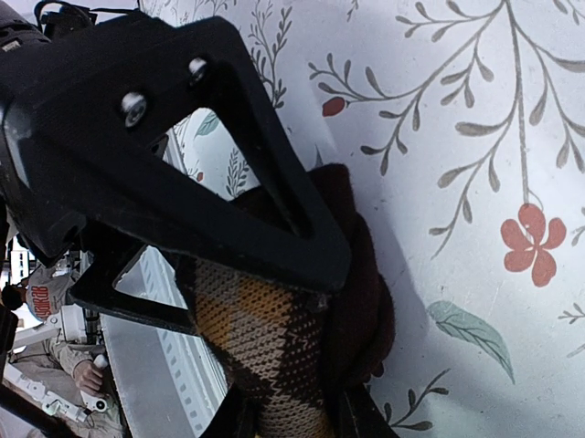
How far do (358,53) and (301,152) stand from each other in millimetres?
43

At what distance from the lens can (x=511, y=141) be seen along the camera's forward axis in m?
0.06

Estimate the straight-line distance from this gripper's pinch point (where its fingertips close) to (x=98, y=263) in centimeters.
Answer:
9.9

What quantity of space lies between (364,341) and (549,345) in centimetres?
4.9

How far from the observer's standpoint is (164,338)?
0.22 metres

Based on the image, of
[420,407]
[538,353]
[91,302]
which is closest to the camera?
[538,353]

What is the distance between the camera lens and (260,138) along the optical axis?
0.08 meters

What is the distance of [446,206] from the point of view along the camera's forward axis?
0.249 feet

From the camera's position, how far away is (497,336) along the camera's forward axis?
63mm

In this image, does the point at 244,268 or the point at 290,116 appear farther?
the point at 290,116

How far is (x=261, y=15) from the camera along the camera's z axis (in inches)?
5.53

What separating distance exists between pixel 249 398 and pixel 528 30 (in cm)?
11.7

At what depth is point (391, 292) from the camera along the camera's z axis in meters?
0.09

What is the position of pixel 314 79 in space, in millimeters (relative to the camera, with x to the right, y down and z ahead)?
(8, -53, 112)

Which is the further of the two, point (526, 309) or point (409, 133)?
point (409, 133)

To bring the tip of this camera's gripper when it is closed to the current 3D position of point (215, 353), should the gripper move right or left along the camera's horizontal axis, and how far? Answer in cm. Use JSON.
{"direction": "left", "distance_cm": 2.1}

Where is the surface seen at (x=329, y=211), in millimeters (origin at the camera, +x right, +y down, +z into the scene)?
(10, -1, 84)

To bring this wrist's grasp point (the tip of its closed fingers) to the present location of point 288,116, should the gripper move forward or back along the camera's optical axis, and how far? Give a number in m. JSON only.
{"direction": "forward", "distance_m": 0.030}

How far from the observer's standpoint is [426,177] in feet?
0.26

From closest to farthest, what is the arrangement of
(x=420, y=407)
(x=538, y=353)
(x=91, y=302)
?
(x=538, y=353), (x=420, y=407), (x=91, y=302)

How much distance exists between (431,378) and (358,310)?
3.3cm

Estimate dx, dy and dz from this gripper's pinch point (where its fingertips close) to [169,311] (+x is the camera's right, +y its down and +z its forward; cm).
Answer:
(-5.7, -1.0, 3.4)

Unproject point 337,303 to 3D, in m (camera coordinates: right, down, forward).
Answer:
(0.011, 0.022, 0.075)

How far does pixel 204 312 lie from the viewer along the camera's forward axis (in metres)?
0.07

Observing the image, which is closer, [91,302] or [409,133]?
[409,133]

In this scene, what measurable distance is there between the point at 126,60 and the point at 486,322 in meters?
0.10

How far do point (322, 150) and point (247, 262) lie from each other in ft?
0.20
